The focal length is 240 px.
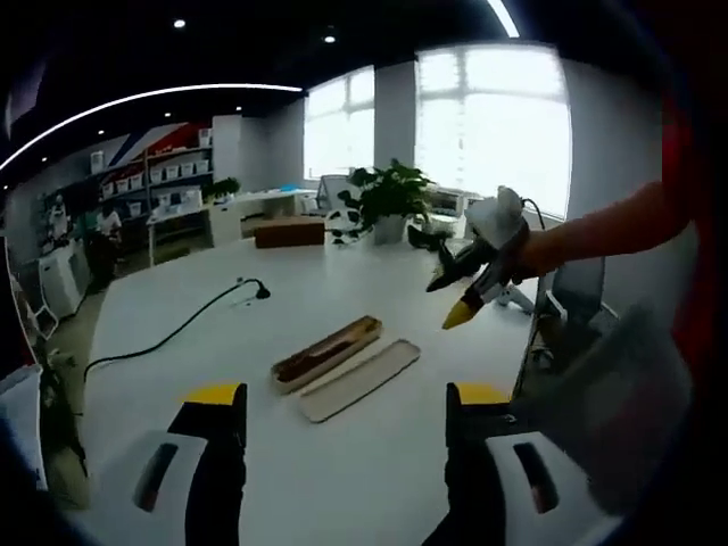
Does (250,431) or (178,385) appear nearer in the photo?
(250,431)

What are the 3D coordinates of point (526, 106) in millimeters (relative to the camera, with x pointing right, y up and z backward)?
(1690, 1673, -1478)

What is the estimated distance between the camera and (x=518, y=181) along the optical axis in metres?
1.873

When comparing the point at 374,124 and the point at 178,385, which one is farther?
the point at 374,124

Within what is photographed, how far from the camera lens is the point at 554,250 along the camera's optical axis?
237mm

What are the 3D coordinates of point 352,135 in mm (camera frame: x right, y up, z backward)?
(-61, 2219, -3393)

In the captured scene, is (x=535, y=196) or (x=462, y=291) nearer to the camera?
(x=462, y=291)

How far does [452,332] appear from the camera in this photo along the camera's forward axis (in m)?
0.475

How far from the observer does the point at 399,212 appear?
0.992 m

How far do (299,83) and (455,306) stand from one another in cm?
527.4

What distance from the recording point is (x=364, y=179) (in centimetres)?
101.3

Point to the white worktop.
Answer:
[286,478]

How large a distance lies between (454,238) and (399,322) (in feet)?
2.662

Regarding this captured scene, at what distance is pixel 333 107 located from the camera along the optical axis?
3.476m

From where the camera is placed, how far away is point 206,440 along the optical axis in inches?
2.14

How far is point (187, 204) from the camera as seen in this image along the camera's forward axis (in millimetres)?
2612

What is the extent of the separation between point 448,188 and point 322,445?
108.61 inches

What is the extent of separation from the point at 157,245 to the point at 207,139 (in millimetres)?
2699

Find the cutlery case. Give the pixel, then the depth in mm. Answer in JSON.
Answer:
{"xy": [327, 350], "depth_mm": 398}
